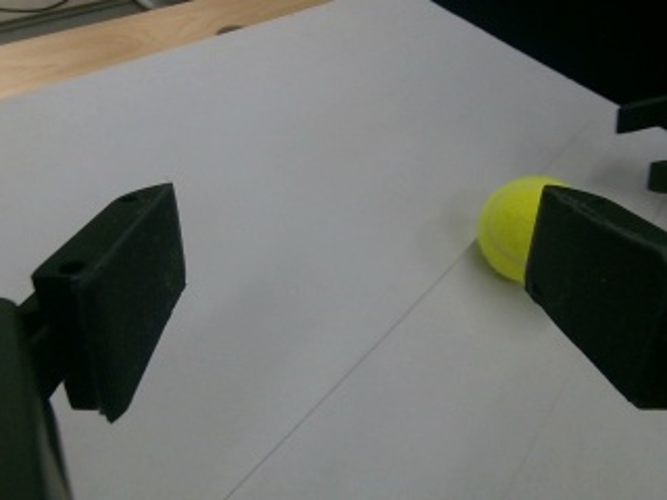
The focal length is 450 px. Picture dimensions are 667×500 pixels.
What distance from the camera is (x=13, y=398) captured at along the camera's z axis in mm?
53

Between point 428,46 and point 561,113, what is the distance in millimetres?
158

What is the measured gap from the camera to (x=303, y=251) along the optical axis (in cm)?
27.9

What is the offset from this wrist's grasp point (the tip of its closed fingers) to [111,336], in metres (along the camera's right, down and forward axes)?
(-0.040, 0.019, -0.034)

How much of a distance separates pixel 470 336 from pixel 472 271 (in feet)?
0.165

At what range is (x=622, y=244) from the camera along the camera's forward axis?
7.8 cm

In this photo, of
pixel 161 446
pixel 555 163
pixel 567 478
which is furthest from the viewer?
pixel 555 163

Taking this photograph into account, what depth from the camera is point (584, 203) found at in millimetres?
91

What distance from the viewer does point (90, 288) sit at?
68 mm

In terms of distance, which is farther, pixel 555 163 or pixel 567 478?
pixel 555 163

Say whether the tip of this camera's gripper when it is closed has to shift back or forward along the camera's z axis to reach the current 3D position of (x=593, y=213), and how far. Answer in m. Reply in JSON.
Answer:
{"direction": "back", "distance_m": 0.022}

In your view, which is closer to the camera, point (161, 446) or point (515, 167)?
point (161, 446)

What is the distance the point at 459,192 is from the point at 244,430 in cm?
23.4

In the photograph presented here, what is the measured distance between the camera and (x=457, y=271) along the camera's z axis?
0.296 meters

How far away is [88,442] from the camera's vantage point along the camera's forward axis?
188mm

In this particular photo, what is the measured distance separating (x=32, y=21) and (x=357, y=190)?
1.863 metres

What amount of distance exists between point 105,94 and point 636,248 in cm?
36.2

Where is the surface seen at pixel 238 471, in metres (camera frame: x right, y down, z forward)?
(-0.041, 0.096, 0.194)

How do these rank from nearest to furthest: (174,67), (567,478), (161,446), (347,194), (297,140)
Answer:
(161,446), (567,478), (347,194), (297,140), (174,67)

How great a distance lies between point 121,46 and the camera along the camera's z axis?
0.418m

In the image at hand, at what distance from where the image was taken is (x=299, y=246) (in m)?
0.280

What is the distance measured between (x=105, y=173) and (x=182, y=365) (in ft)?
0.474

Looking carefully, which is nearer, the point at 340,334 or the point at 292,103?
the point at 340,334

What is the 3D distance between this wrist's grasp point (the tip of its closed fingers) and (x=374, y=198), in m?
0.218

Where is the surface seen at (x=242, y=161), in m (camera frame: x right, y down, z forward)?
(-0.064, -0.062, 0.318)

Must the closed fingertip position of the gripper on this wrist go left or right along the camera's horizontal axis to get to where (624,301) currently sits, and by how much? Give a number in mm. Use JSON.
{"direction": "right", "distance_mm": 47}

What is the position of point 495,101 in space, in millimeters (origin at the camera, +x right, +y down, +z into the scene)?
(160, -148, 451)
